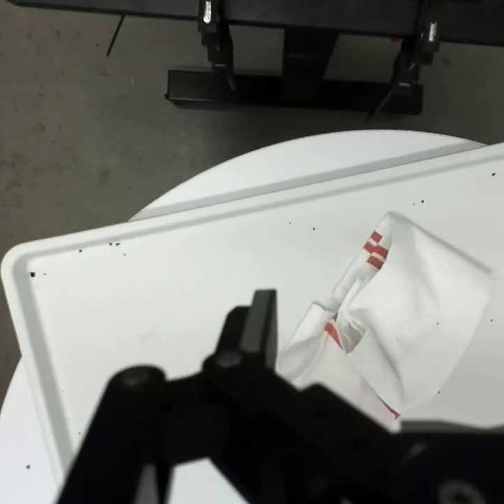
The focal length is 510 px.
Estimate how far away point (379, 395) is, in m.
0.593
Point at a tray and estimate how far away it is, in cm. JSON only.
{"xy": [164, 293], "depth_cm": 59.4}
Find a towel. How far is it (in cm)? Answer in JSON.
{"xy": [416, 350], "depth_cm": 58.4}
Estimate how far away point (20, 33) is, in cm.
133.7
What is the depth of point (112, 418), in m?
0.093
